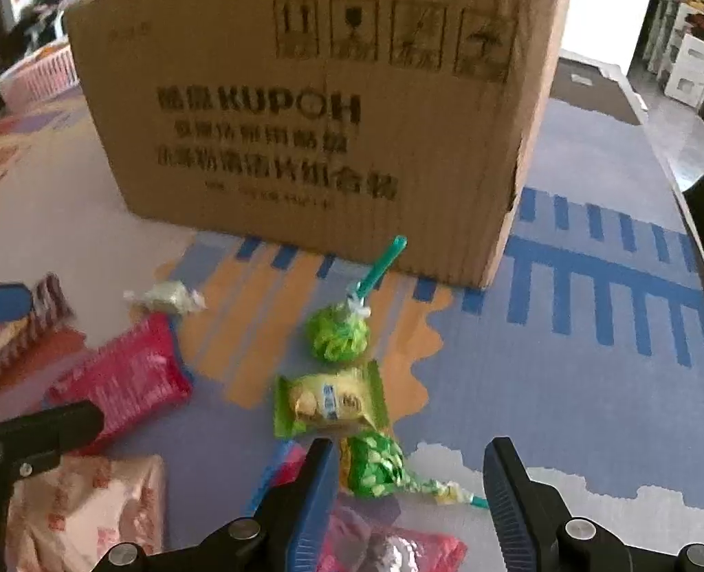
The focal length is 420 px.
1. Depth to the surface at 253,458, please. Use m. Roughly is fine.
~0.15m.
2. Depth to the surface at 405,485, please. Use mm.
~135mm.
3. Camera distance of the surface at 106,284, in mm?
~219mm.
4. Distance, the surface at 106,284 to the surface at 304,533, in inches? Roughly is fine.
~8in.
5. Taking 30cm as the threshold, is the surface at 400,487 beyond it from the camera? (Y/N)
N.
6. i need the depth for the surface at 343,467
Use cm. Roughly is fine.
~14cm.
